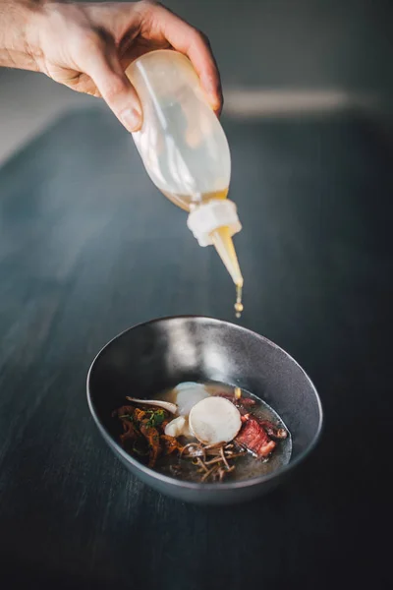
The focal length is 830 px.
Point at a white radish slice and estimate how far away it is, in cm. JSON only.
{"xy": [214, 420], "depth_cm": 60.2}
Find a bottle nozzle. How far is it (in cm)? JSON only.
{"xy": [227, 253], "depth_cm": 56.1}
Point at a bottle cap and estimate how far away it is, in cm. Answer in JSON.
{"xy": [213, 219], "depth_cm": 54.5}
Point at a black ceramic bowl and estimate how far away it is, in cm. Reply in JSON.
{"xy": [203, 362], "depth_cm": 65.9}
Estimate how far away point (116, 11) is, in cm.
61.6
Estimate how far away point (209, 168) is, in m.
0.58
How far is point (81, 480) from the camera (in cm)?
58.7
